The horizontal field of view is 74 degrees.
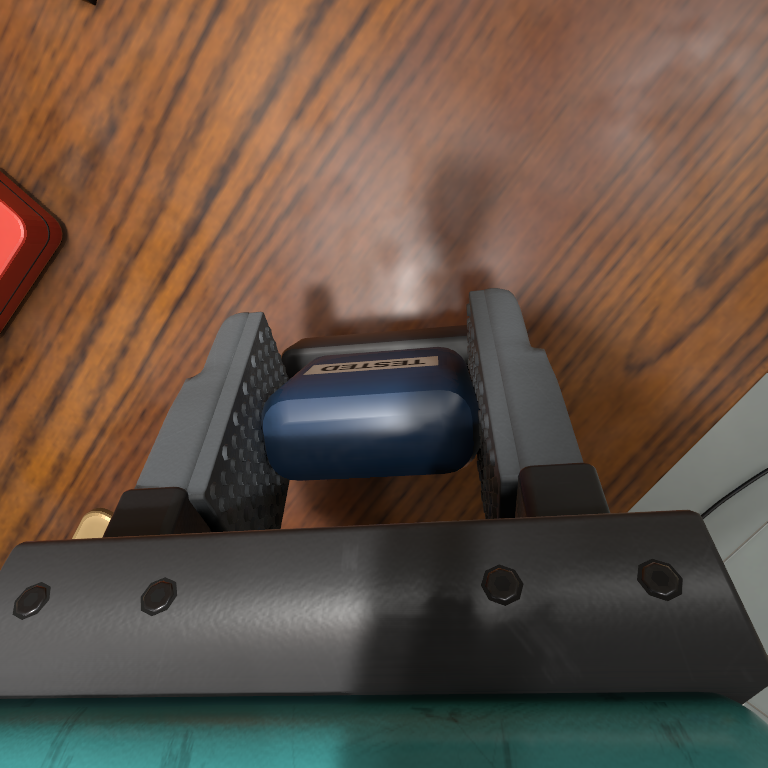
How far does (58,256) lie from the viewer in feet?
0.660

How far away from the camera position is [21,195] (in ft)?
0.621

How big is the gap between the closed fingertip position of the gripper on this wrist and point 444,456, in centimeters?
3.8

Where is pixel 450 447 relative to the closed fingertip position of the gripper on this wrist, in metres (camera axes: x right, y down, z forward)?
(0.016, 0.019, -0.028)

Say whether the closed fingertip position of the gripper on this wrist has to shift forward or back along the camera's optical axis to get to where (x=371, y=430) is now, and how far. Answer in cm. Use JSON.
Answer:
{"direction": "back", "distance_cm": 2.7}

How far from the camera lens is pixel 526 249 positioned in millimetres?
184

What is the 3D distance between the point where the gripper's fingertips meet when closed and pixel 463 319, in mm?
72

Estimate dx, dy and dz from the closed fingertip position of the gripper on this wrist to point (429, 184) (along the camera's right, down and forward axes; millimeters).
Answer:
(19, -66, 51)

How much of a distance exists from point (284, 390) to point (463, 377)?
4.0 centimetres

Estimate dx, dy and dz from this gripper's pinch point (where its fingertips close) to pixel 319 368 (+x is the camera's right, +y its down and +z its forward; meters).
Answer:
(-0.014, 0.002, -0.006)

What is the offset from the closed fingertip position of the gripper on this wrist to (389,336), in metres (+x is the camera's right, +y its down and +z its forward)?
(0.004, -0.008, 0.017)

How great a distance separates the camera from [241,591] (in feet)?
0.209

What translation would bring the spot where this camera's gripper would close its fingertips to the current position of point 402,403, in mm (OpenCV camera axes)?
(6, 10, -28)

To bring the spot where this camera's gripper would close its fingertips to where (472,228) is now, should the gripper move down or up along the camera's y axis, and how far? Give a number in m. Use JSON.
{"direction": "up", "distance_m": 0.050}

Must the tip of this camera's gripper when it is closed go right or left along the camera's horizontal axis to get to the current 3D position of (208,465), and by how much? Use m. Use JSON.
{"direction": "left", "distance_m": 0.029}

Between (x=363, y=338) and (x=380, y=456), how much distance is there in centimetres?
5.3

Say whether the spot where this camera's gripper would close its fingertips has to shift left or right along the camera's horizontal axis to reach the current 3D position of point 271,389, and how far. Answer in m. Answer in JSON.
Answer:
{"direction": "left", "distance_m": 0.025}

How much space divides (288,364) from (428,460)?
6.0cm

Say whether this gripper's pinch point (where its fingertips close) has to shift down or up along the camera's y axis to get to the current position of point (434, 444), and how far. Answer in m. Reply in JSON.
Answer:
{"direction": "down", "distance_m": 0.019}

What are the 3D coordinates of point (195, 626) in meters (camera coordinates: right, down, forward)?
(-0.023, 0.029, 0.061)
